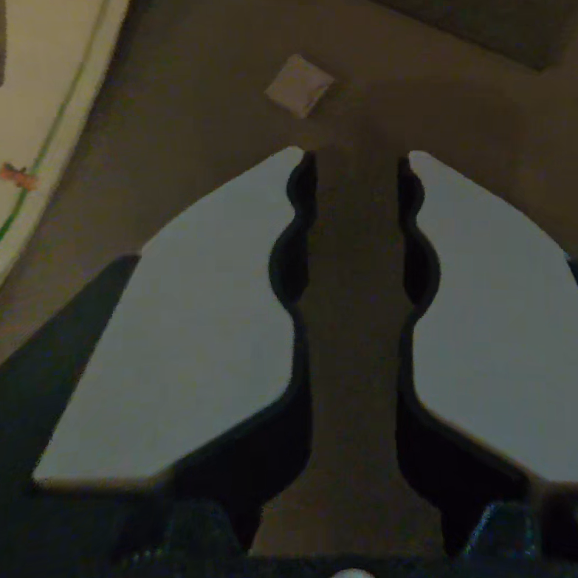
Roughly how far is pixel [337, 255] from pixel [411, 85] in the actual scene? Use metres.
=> 0.058 metres
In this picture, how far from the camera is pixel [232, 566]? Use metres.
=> 0.057 metres
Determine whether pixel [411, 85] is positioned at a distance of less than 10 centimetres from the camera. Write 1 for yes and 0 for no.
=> 0
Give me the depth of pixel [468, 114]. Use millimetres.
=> 170 millimetres
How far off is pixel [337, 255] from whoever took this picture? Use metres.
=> 0.176 metres
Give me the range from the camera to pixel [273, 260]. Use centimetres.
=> 9.5 centimetres
